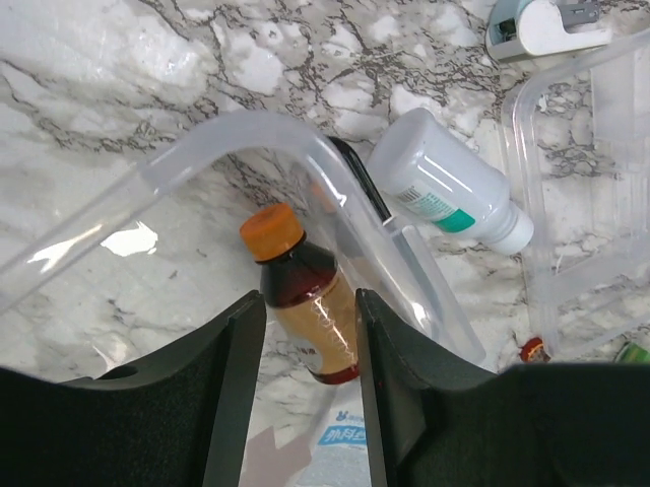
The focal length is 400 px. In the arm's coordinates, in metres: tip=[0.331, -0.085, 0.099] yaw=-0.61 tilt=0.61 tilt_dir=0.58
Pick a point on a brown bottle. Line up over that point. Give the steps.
Brown bottle: at (310, 296)
Where the gripper would land: (289, 259)
Error right in the picture ≈ 0.008 m
Error up in the picture ≈ -0.016 m
Picture right, in the arm's axes = (cos(yaw), sin(yaw)) = (cos(-0.61), sin(-0.61)) = (0.820, -0.573)
Picture up, in the arm's axes = (-sin(yaw), cos(yaw)) = (0.573, 0.820)
Move = error right × picture right + error up × picture up = 0.008 × (0.820, -0.573) + (-0.016) × (0.573, 0.820) = (-0.003, -0.018) m
Target = tip + move = (0.331, -0.085) + (-0.003, -0.018) = (0.328, -0.103) m
Distance to move = √((-0.003)² + (-0.018)²) = 0.018 m
Lined up before moving (within 0.02 m)? 0.018 < 0.02, so yes
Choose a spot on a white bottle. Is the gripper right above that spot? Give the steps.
White bottle: at (418, 164)
Where the gripper would land: (289, 259)
Error right in the picture ≈ 0.062 m
Error up in the picture ≈ 0.044 m
Picture right, in the arm's axes = (cos(yaw), sin(yaw)) = (cos(-0.61), sin(-0.61)) = (0.820, -0.573)
Picture up, in the arm's axes = (-sin(yaw), cos(yaw)) = (0.573, 0.820)
Move = error right × picture right + error up × picture up = 0.062 × (0.820, -0.573) + 0.044 × (0.573, 0.820) = (0.076, 0.001) m
Target = tip + move = (0.331, -0.085) + (0.076, 0.001) = (0.407, -0.084) m
Distance to move = √(0.076² + 0.001²) = 0.076 m
Lined up (within 0.02 m)? 0.076 ≥ 0.02, so no
